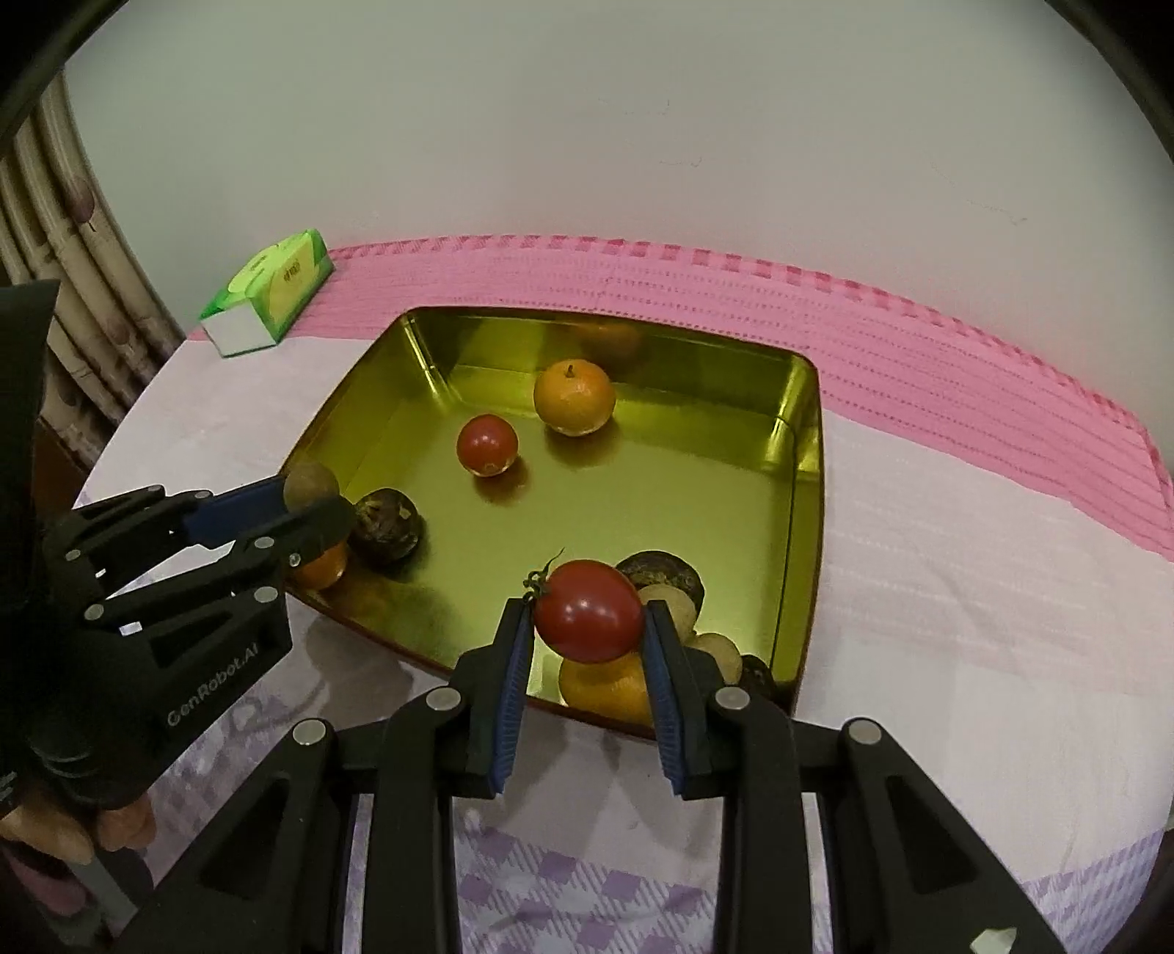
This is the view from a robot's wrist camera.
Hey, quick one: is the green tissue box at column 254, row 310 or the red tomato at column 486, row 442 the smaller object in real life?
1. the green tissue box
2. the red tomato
2
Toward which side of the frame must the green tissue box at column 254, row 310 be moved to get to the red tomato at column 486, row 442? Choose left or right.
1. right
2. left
1
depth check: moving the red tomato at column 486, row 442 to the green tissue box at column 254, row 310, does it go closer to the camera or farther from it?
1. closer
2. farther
2
